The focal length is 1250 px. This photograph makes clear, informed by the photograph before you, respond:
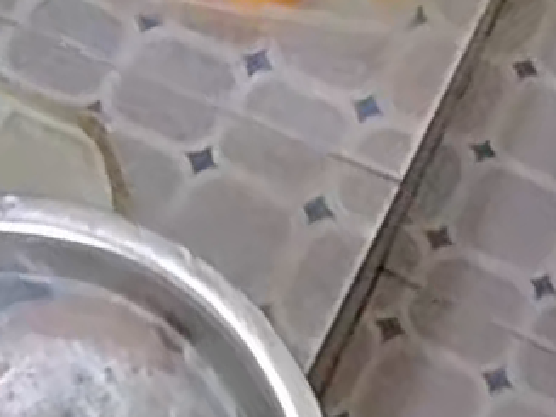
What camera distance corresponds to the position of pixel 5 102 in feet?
2.486

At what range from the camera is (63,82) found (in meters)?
0.765

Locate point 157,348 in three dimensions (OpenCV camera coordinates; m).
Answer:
(-0.060, 0.069, 0.622)

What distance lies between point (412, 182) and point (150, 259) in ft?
0.963

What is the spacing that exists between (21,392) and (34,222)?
83mm

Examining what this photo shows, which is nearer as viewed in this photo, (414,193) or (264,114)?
(264,114)

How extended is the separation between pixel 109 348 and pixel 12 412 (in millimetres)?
55

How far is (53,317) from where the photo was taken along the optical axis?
2.056 feet

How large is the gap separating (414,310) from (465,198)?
8.9 cm

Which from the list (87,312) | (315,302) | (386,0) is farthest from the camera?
(386,0)

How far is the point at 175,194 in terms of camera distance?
720 millimetres

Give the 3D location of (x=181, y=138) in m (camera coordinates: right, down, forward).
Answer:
(-0.058, -0.042, 0.749)

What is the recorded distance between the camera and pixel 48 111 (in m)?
0.755

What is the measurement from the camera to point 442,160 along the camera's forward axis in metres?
0.860

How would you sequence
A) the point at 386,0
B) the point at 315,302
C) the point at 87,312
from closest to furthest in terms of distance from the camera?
the point at 87,312 → the point at 315,302 → the point at 386,0

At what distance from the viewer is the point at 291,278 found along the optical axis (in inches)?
27.47

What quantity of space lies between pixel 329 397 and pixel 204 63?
0.222 metres

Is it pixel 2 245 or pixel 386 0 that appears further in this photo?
pixel 386 0

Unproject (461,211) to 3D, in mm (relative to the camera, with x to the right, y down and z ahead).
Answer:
(124, 2, 842)

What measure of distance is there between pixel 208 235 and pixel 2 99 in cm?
16.0

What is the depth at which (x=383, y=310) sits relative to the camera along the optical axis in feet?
2.671

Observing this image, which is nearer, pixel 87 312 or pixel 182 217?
pixel 87 312

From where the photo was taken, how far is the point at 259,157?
0.744m
